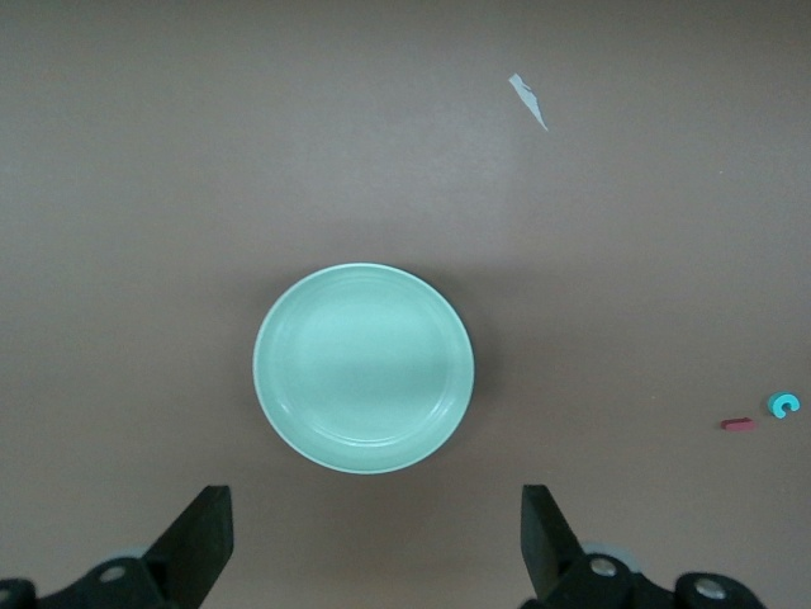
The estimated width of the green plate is 20.0 cm.
